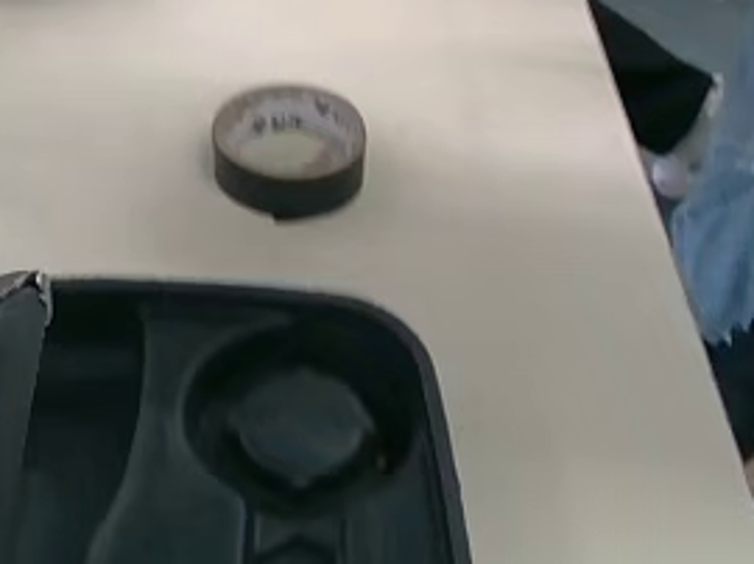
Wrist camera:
From the image, the width of the greyish tape roll @ [289, 141] is estimated at 4.7 cm.
The range from the camera to the greyish tape roll @ [289, 141] is 35.8 cm.
